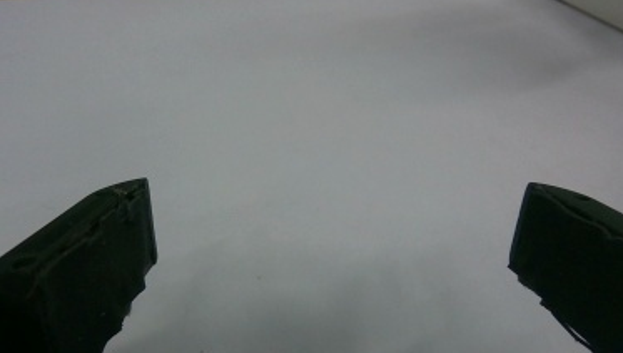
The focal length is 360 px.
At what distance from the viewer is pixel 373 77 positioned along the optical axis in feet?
0.88

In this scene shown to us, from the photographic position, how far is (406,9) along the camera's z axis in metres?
0.36

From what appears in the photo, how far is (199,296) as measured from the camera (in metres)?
0.14

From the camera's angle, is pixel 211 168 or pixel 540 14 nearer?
pixel 211 168

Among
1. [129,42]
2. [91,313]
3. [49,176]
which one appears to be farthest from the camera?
[129,42]

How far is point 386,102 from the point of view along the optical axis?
24.8 centimetres

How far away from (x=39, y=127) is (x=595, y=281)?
10.08 inches

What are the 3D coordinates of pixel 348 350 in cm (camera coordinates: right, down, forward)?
(1.4, 6.5, 13.6)

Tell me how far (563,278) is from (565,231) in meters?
0.01

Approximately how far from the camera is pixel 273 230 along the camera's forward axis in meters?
0.17

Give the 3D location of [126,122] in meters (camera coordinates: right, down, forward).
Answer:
(-0.111, -0.032, 0.213)

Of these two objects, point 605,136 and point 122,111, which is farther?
point 605,136

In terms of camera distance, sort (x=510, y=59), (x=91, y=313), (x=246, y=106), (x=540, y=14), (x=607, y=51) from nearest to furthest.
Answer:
1. (x=91, y=313)
2. (x=246, y=106)
3. (x=510, y=59)
4. (x=607, y=51)
5. (x=540, y=14)

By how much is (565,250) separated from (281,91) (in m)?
0.20

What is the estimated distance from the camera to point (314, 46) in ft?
0.96

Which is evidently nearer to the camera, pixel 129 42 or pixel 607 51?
pixel 129 42

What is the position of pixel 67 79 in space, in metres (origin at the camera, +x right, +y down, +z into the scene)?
(-0.164, -0.065, 0.238)

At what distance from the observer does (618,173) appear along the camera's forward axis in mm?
219

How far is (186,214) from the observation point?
17.2 cm

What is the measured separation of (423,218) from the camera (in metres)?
0.18

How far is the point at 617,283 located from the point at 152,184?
0.590 feet

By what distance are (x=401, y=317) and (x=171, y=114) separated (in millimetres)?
173

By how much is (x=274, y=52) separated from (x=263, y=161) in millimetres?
120
